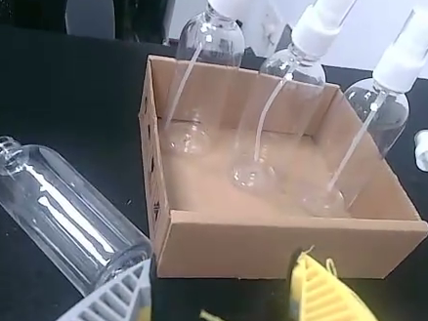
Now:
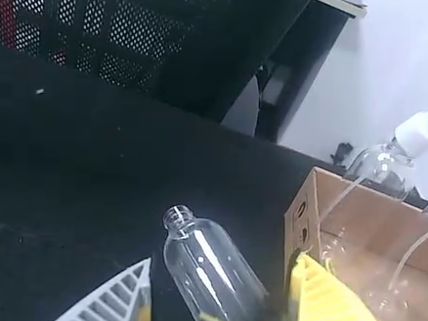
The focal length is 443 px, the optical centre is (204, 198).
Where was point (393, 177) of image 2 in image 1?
[225, 44]
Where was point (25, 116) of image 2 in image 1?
out of view
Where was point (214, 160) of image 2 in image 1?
[52, 74]
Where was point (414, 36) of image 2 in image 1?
out of view
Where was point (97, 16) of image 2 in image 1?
out of view
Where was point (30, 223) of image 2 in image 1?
out of view
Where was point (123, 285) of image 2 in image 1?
on the gripper
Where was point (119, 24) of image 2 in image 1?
out of view
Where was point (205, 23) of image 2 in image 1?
out of view
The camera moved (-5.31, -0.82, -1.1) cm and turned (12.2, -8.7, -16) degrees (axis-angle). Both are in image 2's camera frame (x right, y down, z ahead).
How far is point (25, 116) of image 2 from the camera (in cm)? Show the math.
Same point in image 1: out of view, so can't triangulate
Depth ≈ 34.9 cm
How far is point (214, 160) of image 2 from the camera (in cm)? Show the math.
Same point in image 1: (52, 74)
Lens distortion: small
With the camera's turn undone = (52, 74) rotated by (-12.2, 8.7, 16) degrees = (152, 148)
Disparity in x = 152 − 214 = -62 px
Pixels from centre = 152 − 204 = -52 px
Depth = (focal length × move right − pixels from centre × move ahead) ÷ disparity = (443 × (-5.31) − (-52) × (-1.1)) ÷ (-62) = (-2352.33 − 57.2) ÷ (-62) = -2409.53 ÷ (-62) = 38.9 cm
